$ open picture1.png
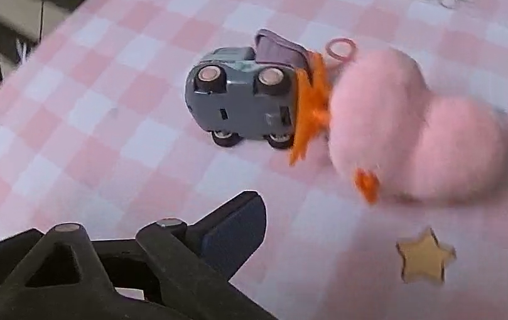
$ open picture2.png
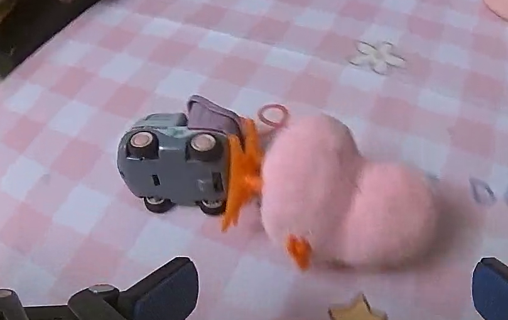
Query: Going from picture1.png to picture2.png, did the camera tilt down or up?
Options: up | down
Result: up
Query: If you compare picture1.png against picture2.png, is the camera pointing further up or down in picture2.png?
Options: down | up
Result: up
